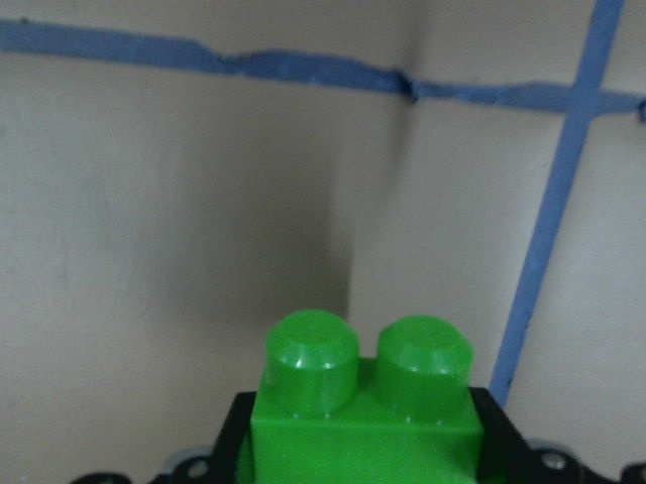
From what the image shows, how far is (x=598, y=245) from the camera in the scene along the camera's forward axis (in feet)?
0.63

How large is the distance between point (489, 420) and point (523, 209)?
90 mm

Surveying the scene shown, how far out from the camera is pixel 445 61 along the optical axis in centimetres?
16.5

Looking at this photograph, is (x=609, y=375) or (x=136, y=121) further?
(x=609, y=375)

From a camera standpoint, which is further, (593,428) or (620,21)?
(593,428)

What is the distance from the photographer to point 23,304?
0.638ft

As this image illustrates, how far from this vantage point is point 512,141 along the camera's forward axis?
0.17m

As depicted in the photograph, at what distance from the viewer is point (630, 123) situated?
0.17 m

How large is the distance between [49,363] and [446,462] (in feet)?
0.56

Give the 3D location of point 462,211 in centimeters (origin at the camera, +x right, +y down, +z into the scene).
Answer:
(5.4, -1.2, 18.5)

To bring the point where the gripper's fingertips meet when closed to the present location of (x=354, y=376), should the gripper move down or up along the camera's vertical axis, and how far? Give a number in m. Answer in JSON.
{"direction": "up", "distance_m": 0.020}

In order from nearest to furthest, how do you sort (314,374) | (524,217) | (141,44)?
(314,374), (141,44), (524,217)

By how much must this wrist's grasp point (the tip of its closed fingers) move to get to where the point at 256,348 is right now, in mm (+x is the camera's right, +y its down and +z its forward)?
(-41, -12, 43)

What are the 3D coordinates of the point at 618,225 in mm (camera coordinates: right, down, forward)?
(118, -7, 188)

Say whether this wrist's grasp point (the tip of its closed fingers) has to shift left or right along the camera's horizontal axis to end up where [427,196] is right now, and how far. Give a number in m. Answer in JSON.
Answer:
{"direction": "right", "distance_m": 0.028}

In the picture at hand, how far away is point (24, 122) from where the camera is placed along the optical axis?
6.65 inches

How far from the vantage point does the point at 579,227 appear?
0.19m

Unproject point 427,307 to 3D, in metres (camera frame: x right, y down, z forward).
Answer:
(0.043, 0.028, 0.199)

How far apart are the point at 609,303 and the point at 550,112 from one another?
0.09m

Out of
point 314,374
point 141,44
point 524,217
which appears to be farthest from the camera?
point 524,217

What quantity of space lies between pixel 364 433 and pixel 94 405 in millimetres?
148

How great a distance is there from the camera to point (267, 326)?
0.20 meters

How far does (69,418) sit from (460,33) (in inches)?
9.11

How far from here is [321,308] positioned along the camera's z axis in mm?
198

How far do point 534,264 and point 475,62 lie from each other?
85mm

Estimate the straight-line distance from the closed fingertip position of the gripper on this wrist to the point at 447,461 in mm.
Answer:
40

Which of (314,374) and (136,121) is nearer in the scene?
(314,374)
